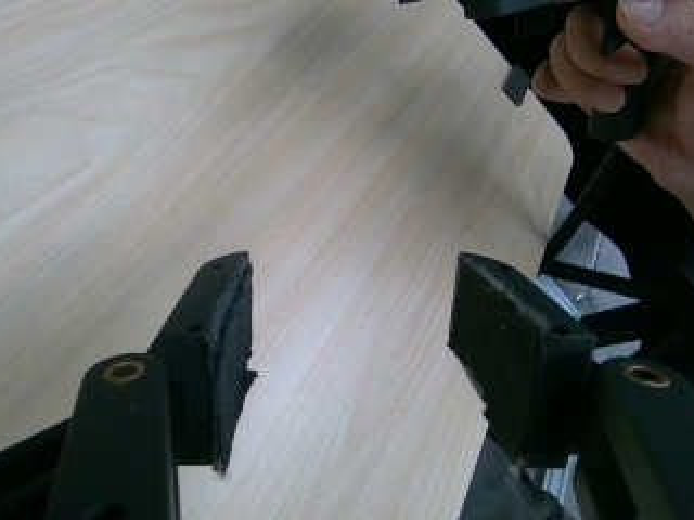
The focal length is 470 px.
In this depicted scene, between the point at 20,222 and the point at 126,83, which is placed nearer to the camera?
the point at 20,222

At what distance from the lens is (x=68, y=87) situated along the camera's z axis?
0.180 m

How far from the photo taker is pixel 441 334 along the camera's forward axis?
0.260 meters

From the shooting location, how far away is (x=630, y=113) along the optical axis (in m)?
0.261

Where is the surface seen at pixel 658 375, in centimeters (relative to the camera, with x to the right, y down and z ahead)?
(4.3, 1.6, 6.8)

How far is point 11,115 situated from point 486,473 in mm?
351

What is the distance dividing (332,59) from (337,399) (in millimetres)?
197

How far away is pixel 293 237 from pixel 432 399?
0.353 ft

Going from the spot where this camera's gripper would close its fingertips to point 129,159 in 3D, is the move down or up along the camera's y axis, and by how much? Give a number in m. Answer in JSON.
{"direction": "up", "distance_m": 0.048}

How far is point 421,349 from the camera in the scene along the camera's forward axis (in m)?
0.248

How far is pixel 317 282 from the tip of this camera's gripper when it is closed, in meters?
0.111

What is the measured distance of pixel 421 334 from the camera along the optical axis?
0.251 metres

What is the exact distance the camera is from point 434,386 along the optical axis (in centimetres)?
24.4

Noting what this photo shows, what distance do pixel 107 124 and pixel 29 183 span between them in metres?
0.041

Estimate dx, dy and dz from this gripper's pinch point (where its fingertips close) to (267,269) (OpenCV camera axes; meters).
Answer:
(-0.037, -0.002, 0.096)

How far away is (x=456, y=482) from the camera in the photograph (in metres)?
0.232

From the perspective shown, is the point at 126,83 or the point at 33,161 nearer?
the point at 33,161

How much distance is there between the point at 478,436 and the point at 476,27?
0.330 metres

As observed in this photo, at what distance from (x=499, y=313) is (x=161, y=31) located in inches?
8.27

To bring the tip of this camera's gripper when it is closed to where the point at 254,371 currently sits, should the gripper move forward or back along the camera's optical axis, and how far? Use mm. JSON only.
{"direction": "forward", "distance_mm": 74}

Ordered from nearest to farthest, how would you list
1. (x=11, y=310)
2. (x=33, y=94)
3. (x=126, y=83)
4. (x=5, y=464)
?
(x=5, y=464), (x=11, y=310), (x=33, y=94), (x=126, y=83)

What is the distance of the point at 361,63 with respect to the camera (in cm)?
29.6

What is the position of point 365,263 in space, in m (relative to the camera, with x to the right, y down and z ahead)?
(0.009, 0.002, 0.245)

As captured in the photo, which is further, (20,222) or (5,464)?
(20,222)

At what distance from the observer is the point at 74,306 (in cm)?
15.8

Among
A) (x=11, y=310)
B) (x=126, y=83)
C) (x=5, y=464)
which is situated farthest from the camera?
(x=126, y=83)

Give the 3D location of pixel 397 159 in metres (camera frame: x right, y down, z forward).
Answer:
(0.030, -0.061, 0.288)
